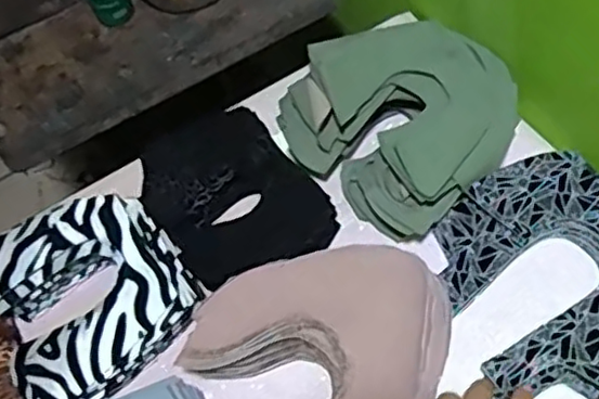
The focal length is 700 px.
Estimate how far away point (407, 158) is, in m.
0.574
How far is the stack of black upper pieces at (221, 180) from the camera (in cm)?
60.5
